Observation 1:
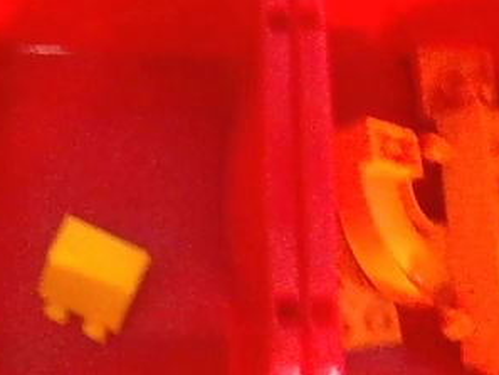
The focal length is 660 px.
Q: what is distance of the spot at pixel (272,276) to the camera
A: 18.6 cm
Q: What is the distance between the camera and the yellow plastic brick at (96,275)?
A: 22.1 cm
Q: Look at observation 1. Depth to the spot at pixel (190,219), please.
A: 26.2 cm
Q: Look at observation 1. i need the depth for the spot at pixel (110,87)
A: 26.9 cm
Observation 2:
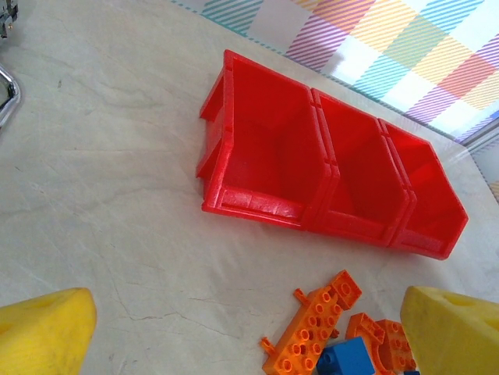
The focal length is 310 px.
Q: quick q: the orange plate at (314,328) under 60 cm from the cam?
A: yes
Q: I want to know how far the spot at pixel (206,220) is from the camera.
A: 30.7 cm
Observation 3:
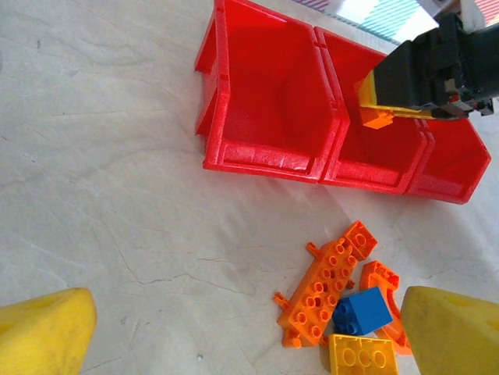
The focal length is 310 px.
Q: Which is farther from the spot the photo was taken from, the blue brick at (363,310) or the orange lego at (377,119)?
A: the orange lego
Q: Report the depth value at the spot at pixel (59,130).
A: 25.4 cm
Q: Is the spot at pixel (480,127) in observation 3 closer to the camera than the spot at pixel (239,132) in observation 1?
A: no
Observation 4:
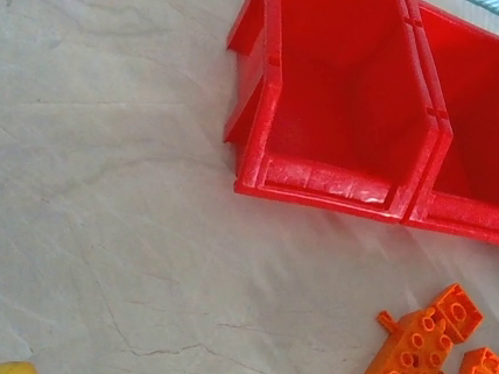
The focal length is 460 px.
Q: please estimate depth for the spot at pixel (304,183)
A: 28.4 cm
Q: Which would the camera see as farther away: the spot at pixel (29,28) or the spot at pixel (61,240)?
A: the spot at pixel (29,28)
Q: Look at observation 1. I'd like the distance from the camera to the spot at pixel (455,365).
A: 25.1 cm
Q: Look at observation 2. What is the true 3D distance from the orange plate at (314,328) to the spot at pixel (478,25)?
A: 64.8 cm
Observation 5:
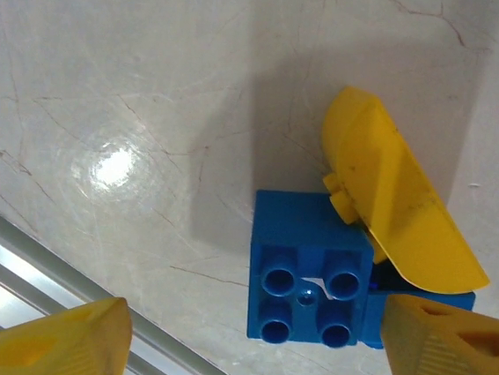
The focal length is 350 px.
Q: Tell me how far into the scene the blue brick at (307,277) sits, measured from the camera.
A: 9.1 cm
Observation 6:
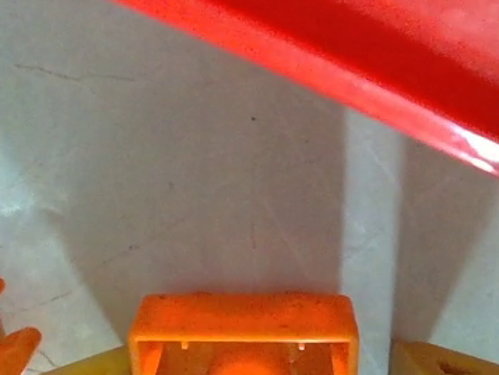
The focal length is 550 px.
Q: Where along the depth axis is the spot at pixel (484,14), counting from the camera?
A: 6.9 cm
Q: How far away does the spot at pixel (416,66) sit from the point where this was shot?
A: 7.2 cm
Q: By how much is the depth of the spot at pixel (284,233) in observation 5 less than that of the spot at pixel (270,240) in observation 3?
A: 19.6 cm
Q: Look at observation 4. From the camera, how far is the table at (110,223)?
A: 25.9 cm
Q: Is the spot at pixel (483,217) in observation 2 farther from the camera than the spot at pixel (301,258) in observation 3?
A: yes
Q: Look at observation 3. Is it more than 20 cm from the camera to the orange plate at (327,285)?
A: yes
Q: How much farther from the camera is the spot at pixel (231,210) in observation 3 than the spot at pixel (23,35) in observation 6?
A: 21.3 cm
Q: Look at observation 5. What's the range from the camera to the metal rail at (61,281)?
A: 14.1 cm
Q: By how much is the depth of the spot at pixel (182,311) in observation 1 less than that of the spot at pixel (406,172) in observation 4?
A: 4.6 cm
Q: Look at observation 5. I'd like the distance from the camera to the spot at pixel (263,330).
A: 10.0 cm
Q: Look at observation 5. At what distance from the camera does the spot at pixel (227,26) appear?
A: 10.5 cm
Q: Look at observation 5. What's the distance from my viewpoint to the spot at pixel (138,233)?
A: 13.2 cm
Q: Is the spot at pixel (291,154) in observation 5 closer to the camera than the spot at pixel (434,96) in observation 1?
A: yes
